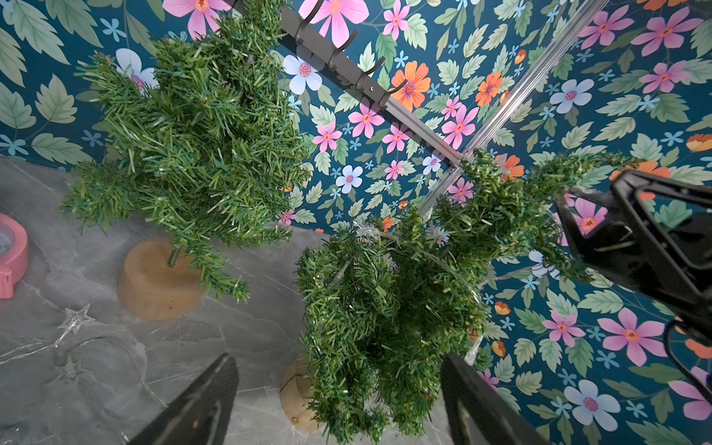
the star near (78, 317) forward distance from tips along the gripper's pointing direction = 0.159 meters
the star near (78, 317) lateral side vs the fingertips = left
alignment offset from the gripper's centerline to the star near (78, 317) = 0.323 meters to the left, then 0.143 meters down
